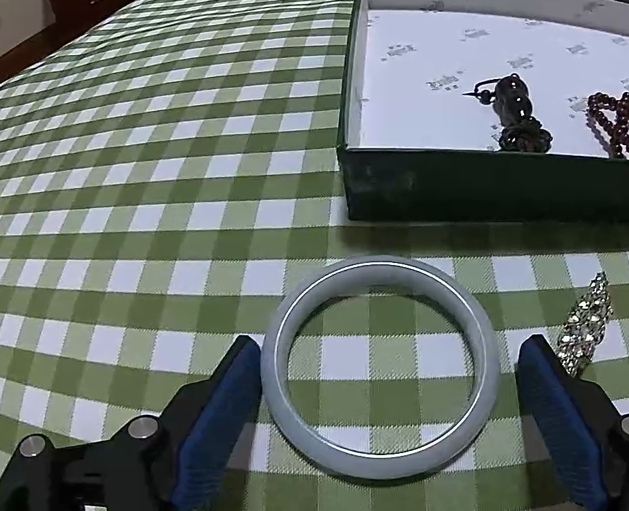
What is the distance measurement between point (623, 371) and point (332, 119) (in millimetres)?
162

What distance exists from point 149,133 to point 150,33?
159 mm

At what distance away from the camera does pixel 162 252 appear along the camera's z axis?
0.158m

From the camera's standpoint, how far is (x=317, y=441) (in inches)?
4.14

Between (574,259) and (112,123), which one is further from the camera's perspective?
(112,123)

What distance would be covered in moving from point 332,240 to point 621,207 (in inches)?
4.44

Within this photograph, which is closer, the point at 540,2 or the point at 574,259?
the point at 574,259

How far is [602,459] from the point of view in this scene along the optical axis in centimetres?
5.8

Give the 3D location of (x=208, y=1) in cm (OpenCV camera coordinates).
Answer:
(-12.0, -25.4, 36.6)

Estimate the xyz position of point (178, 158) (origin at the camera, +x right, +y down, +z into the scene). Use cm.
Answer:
(-6.6, -4.5, 18.9)

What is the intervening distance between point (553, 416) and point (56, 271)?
0.188m

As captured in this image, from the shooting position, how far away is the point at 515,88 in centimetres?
17.1

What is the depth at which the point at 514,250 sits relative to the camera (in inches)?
5.44

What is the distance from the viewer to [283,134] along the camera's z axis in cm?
18.9

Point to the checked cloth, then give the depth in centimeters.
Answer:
[120,204], 17.7 centimeters

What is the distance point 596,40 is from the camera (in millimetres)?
226

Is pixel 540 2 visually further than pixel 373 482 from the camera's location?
Yes

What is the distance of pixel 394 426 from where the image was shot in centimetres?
11.1
